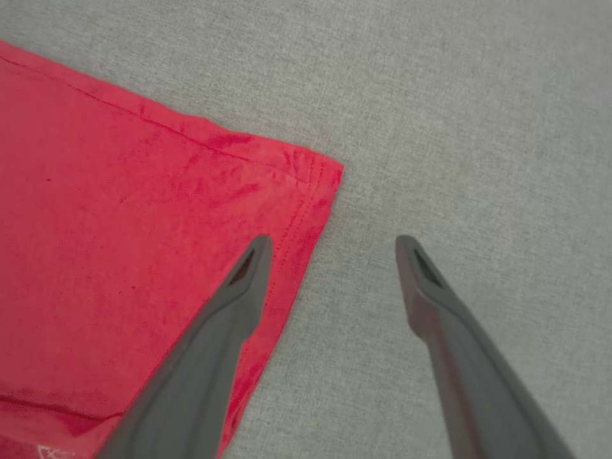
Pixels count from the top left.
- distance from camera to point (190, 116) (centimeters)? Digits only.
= 16.9
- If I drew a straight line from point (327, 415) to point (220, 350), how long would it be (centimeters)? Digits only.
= 12.7
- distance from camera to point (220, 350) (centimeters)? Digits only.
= 7.0
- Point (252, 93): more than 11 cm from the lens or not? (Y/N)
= Y
